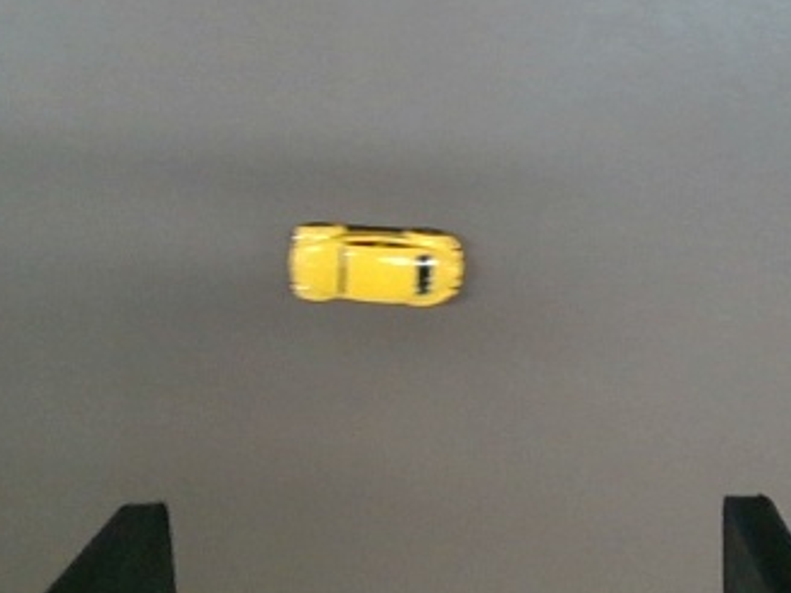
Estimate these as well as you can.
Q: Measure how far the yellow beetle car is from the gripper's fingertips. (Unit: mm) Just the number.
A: 410
